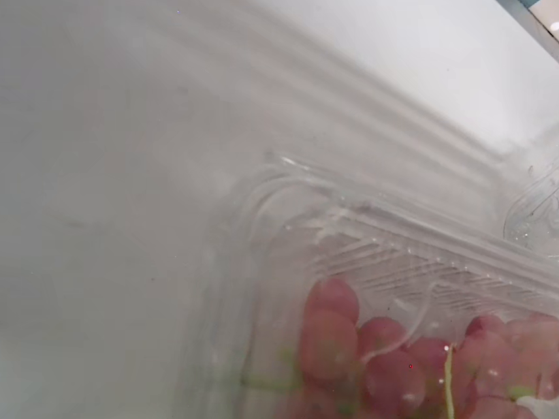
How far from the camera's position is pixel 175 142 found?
14.3cm

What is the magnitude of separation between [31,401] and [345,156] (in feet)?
0.37

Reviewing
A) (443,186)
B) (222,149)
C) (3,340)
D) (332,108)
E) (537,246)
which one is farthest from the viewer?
(537,246)

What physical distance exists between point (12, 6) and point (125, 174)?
41 millimetres

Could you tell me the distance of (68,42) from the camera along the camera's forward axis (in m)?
0.14

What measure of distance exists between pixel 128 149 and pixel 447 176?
127mm

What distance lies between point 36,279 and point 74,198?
2.0 centimetres

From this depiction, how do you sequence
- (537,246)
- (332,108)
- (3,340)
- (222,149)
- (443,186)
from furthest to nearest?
(537,246), (443,186), (332,108), (222,149), (3,340)

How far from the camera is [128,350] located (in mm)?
129

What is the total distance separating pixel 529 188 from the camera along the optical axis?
0.22 metres

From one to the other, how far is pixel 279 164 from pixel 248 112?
0.02 meters

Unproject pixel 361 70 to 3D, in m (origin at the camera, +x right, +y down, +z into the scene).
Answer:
(0.033, -0.051, 0.178)

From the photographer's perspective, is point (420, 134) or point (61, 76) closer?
point (61, 76)

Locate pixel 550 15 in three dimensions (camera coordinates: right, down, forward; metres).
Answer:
(0.184, -0.127, 0.278)

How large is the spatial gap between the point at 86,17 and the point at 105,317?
7.2 centimetres

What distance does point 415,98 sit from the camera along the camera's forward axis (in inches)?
7.47

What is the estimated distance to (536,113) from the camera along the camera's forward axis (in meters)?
0.24

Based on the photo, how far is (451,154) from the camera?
19.7 centimetres

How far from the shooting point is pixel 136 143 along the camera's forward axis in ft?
0.45

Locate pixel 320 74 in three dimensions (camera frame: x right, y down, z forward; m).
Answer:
(0.017, -0.045, 0.169)

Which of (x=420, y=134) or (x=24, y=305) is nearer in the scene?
(x=24, y=305)

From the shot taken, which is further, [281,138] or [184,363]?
[281,138]

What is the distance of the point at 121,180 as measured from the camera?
135 millimetres
